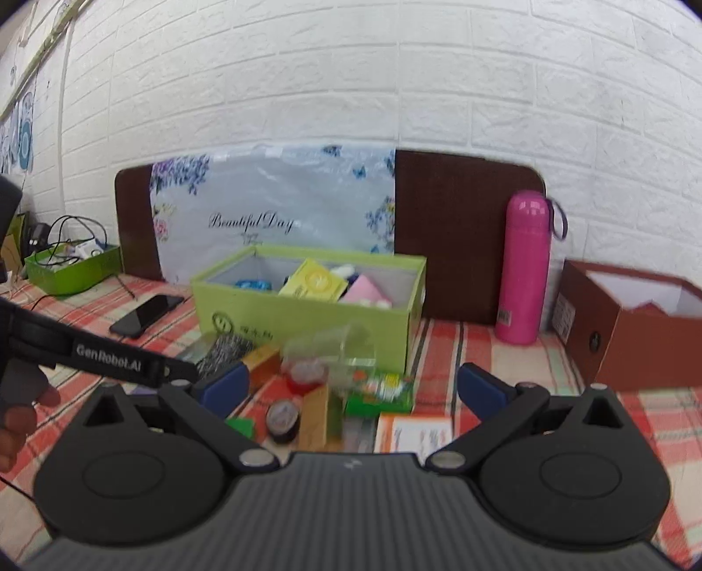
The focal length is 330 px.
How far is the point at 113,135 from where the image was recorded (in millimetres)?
559

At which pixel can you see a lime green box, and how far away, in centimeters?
(307, 320), 34.1 centimeters

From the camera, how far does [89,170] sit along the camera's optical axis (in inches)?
24.35

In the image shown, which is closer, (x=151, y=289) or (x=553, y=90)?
(x=553, y=90)

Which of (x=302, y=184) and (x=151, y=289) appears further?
(x=151, y=289)

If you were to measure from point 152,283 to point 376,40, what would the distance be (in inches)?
24.39

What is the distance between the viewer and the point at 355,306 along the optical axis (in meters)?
0.316

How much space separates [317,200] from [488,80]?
0.309 meters

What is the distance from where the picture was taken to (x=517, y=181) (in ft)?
1.262

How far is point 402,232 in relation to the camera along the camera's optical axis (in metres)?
0.452

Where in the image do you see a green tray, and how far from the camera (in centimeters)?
[72,268], 51.9 centimeters

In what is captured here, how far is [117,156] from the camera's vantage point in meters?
0.575

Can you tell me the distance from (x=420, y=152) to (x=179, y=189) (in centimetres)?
43.0

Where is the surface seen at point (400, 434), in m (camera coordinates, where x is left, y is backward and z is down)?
(-0.040, -0.255, 0.126)

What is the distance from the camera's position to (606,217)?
0.375m

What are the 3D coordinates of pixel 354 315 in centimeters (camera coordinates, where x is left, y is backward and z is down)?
(-0.1, -32.0, 2.8)

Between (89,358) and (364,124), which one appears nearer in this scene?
(89,358)

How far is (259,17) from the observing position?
0.399 meters

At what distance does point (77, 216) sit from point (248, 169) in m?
0.678
